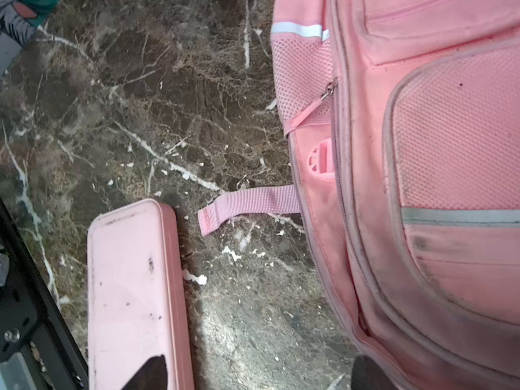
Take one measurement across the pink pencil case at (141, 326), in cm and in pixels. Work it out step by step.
True size ≈ 9.2 cm
Edge pixels: (88, 333), (186, 322)
Apparent size = √((186 − 88)² + (333 − 322)²) = 99 px
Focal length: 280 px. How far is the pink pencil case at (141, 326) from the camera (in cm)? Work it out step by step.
Distance = focal length × true size / apparent size = 280 × 9.2 / 99 = 26.0 cm
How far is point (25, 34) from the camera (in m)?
0.477
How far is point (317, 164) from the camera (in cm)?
21.9
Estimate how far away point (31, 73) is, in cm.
42.3
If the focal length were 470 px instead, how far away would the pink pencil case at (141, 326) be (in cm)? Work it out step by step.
Distance = focal length × true size / apparent size = 470 × 9.2 / 99 = 43.7 cm
